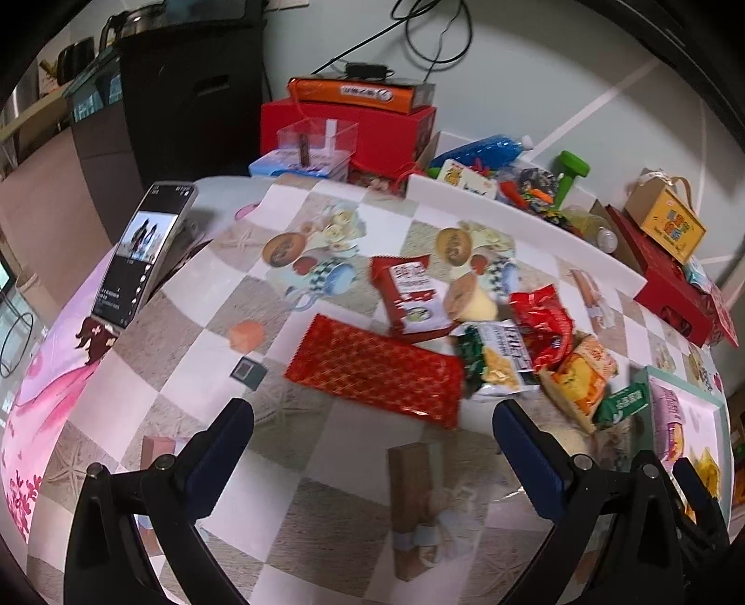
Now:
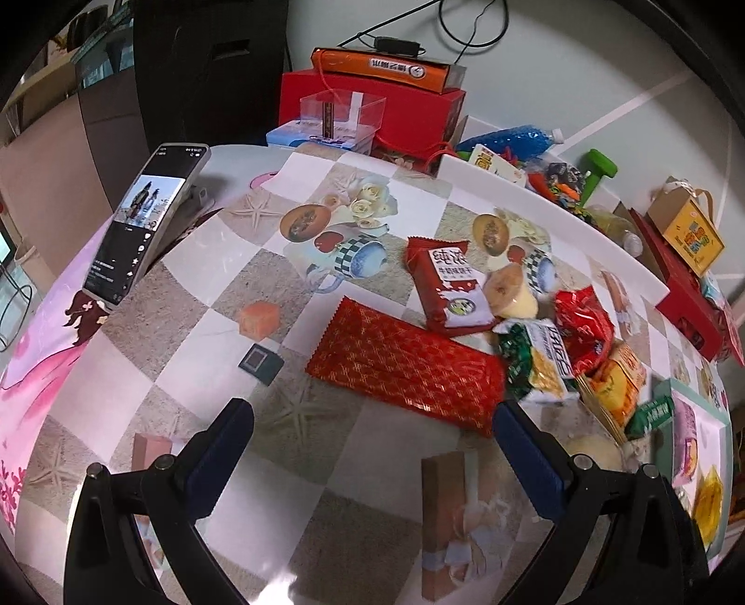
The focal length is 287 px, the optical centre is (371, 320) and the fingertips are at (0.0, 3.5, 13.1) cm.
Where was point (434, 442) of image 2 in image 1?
[399, 435]
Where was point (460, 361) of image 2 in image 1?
[419, 363]
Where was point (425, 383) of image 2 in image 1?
[387, 383]
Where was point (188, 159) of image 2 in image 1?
[179, 198]
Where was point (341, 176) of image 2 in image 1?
[315, 204]
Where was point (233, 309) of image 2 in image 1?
[224, 328]
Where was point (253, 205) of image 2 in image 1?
[238, 236]
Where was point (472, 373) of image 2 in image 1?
[431, 372]
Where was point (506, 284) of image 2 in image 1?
[463, 291]
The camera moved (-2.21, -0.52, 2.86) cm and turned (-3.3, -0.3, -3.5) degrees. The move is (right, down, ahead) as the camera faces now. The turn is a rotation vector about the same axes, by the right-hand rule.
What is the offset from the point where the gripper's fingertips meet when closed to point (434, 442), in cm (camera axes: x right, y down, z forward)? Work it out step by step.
Same point in image 1: (399, 435)
Lens distortion: too large to triangulate
Depth ≈ 15.3 cm
Right of the camera ≈ 3.7 cm
Down from the camera ≈ 7.1 cm
From the fingertips = (right, down, depth) - fingertips = (3.7, 7.1, 15.3) - (0.0, 3.5, 13.1) = (3.7, 3.6, 2.2) cm
Would the fingertips close on that exact spot? no
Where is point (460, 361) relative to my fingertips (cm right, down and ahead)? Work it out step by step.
Same point in image 1: (419, 363)
Lens distortion: small
With the camera's turn undone = (419, 363) rotated by (3.3, 0.3, 3.5) degrees = (418, 349)
Shift in x = 418 - 460 = -42 px
Pixels from centre = 418 - 371 = 47 px
Depth = (focal length · move right - pixels from centre · move ahead) / shift = (287 · (-2.21) - 47 · 2.86) / (-42) = (-634.27 - 134.42) / (-42) = -768.69 / (-42) = 18.3 cm
Right of the camera ≈ 5.9 cm
Down from the camera ≈ 2.8 cm
From the fingertips = (right, down, depth) - fingertips = (5.9, 2.8, 18.3) - (0.0, 3.5, 13.1) = (5.9, -0.7, 5.2) cm
Would the fingertips close on that exact spot? no
